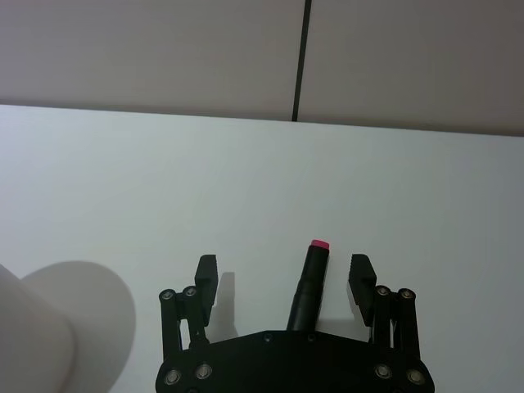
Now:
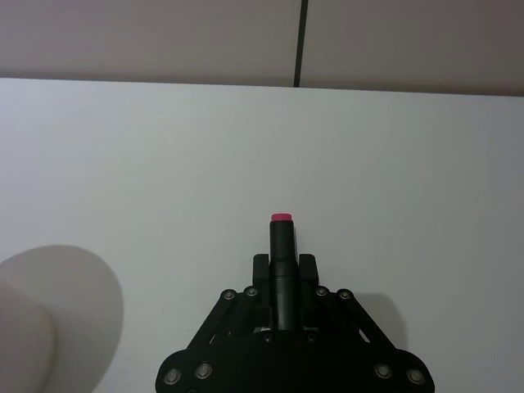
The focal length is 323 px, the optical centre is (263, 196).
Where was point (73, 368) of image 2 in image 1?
[90, 371]
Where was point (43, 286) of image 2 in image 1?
[64, 296]
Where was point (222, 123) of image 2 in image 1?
[227, 151]
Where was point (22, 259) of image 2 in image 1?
[45, 272]
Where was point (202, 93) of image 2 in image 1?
[209, 124]
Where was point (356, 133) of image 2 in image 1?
[347, 164]
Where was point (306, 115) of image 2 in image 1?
[303, 146]
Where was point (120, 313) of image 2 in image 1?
[133, 322]
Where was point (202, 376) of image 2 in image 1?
on the gripper
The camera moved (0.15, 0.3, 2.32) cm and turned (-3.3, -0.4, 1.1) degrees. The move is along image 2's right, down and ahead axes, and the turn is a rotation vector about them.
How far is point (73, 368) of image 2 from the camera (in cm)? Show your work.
Match in image 1: (90, 371)
Lens distortion: small
Corrected for the turn = (90, 371) rotated by (3.3, 0.4, -1.1) degrees = (101, 350)
Disparity in x = 101 − 73 = 28 px
Pixels from centre = 101 − 263 = -162 px
Depth = (focal length × move right − pixels from centre × move ahead) ÷ disparity = (323 × 0.15 − (-162) × 2.32) ÷ 28 = (48.45 − (-375.84)) ÷ 28 = 424.29 ÷ 28 = 15.2 cm
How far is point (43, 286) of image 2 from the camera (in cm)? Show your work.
Match in image 1: (64, 296)
Lens distortion: small
Corrected for the turn = (64, 296) rotated by (3.3, 0.4, -1.1) degrees = (72, 279)
Disparity in x = 72 − 43 = 29 px
Pixels from centre = 72 − 263 = -191 px
Depth = (focal length × move right − pixels from centre × move ahead) ÷ disparity = (323 × 0.15 − (-191) × 2.32) ÷ 29 = (48.45 − (-443.12)) ÷ 29 = 491.57 ÷ 29 = 17.0 cm
